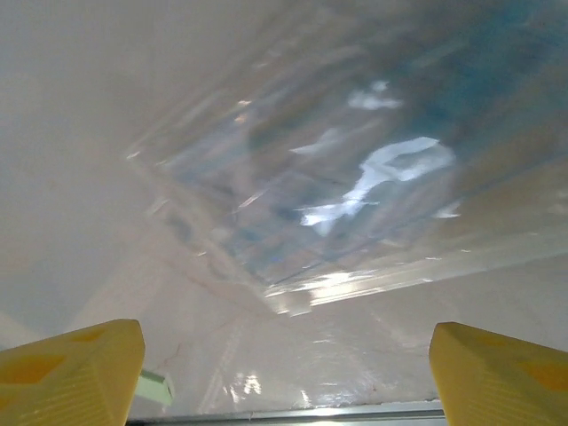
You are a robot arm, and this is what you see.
delta depth the point at x=91, y=195 vs the point at x=516, y=198?
(a) 0.050 metres
(b) 0.027 metres
a
how far away is the point at x=478, y=404 from the camera in this shot
(a) 0.073 metres
(b) 0.046 metres
a
What is the range offset of the point at x=258, y=148 behind the point at x=505, y=59?
(a) 0.032 metres
(b) 0.057 metres
a
is the point at x=232, y=276 closer than 0.2 metres to the camera
(a) Yes
(b) No
a
What's the length of the vector from the point at x=505, y=59 to the point at x=516, y=198?
(a) 0.037 metres
(b) 0.018 metres
a
what depth is the point at x=280, y=193 at
(a) 0.053 metres
(b) 0.111 metres
(c) 0.025 metres
b
